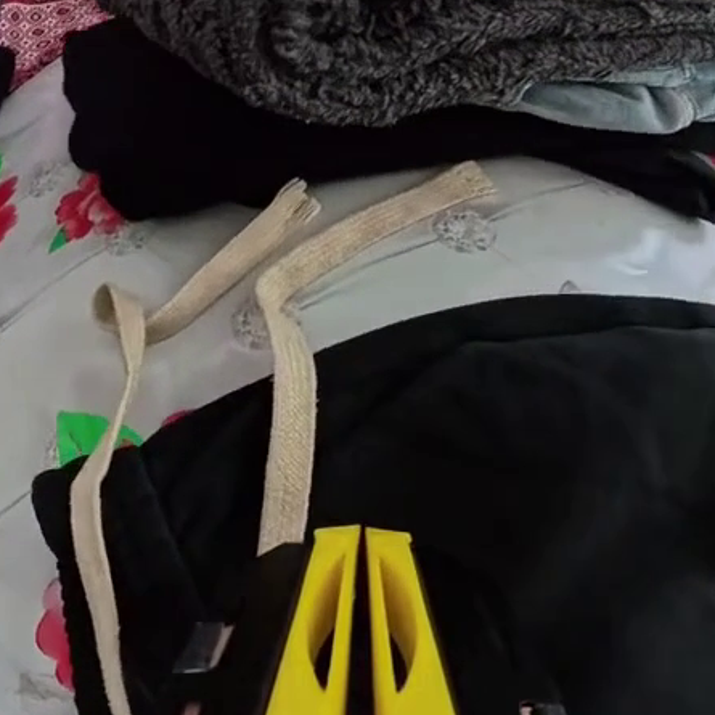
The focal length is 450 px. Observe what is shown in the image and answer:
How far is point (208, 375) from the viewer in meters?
0.232

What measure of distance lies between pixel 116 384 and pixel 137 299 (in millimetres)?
54

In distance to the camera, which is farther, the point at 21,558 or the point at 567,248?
the point at 567,248

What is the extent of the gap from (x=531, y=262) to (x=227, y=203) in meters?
0.184

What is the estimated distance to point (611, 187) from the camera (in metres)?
0.295

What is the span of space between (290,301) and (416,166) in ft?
0.407

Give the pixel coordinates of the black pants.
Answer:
(638, 519)

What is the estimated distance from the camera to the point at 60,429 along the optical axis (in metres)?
0.226

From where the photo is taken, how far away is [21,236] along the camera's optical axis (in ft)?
0.981

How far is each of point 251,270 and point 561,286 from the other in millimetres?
173

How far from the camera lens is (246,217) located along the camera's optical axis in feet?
0.918

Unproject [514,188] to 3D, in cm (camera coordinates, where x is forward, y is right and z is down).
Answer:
(28.7, 9.8, -11.5)

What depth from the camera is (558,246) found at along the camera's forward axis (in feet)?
0.874

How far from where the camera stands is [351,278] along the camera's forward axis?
25.4 centimetres

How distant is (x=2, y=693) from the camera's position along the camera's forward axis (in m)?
0.161

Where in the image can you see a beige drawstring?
(288,423)

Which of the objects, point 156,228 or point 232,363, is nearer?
point 232,363

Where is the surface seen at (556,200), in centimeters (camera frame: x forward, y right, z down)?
(28.5, 12.5, -11.1)
